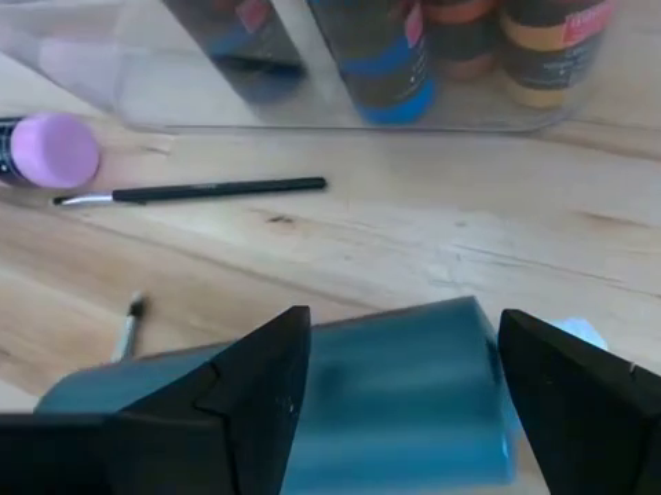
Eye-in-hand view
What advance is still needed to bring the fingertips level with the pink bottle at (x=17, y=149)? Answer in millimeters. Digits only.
99
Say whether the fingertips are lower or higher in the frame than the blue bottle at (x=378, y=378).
Higher
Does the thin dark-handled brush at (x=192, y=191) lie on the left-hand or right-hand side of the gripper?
left
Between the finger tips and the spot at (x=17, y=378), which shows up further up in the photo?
The finger tips
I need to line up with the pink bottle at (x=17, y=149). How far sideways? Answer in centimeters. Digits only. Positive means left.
16.1
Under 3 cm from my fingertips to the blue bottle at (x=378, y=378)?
Yes
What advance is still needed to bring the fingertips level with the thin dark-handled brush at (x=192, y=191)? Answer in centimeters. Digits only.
10.1
